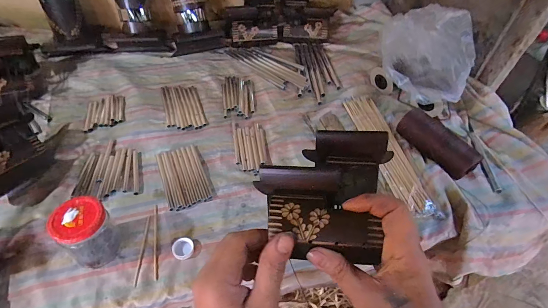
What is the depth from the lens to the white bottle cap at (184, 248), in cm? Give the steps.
Edge pixels: (171, 248), (194, 248)
Real size across the line of sight ≈ 3.5 cm
Size in the image = 194 − 171 = 23 px
Focal length ≈ 300 px
Distance from the camera = focal length × real size ÷ size in the image = 300 × 3.5 ÷ 23 = 45.7 cm
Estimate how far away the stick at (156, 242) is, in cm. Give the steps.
Edge pixels: (155, 205), (155, 280)
Real size across the line of sight ≈ 11.7 cm
Size in the image = 280 − 205 = 75 px
Distance from the camera = focal length × real size ÷ size in the image = 300 × 11.7 ÷ 75 = 46.8 cm
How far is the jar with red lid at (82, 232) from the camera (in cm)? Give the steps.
Edge pixels: (64, 201), (105, 265)
Real size across the line of sight ≈ 10.5 cm
Size in the image = √((105 − 64)² + (265 − 201)²) = 76 px
Distance from the camera = focal length × real size ÷ size in the image = 300 × 10.5 ÷ 76 = 41.4 cm
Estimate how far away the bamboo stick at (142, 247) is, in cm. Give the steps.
Edge pixels: (150, 216), (134, 287)
Real size across the line of sight ≈ 11.0 cm
Size in the image = √((150 − 134)² + (287 − 216)²) = 73 px
Distance from the camera = focal length × real size ÷ size in the image = 300 × 11.0 ÷ 73 = 45.2 cm
